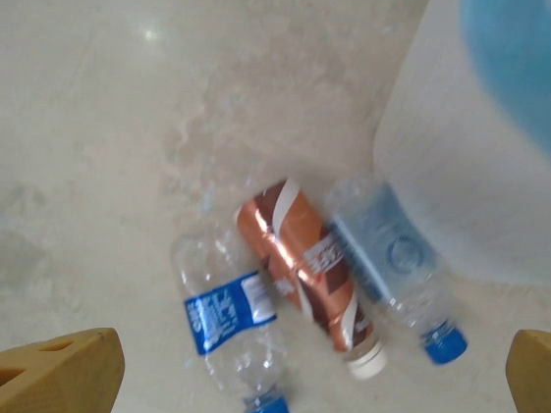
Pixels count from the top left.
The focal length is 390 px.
Determine whether the gripper lies to the right or left of the white cap seen at <367, 362> in image coordinates.
A) left
B) right
A

From the camera's view, does the blue cap seen at <446, 343> sit to the right or to the left of the crumpled blue-labelled bottle?
A) left
B) right
B

